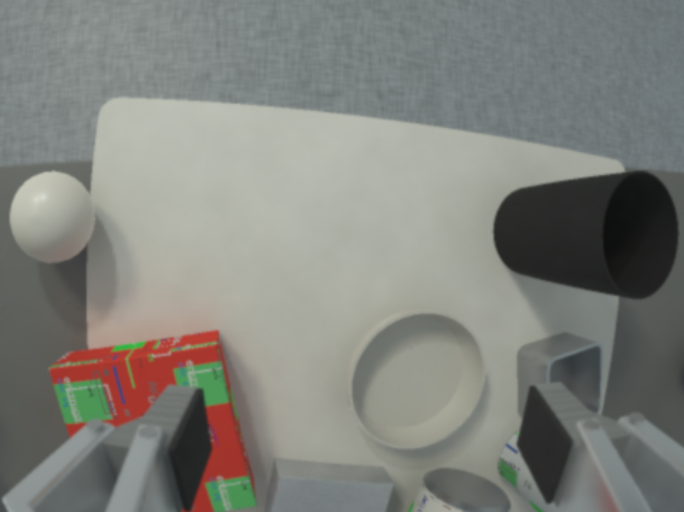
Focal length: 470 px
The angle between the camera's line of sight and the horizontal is 76°.
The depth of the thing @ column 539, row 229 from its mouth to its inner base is 12 cm.
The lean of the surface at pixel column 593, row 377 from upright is 2°.
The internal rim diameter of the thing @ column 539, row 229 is 8 cm.
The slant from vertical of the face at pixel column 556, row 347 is 1°.
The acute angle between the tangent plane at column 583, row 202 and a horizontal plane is 90°.
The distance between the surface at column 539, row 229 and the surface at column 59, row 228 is 30 cm.
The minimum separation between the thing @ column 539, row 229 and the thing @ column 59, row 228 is 28 cm.
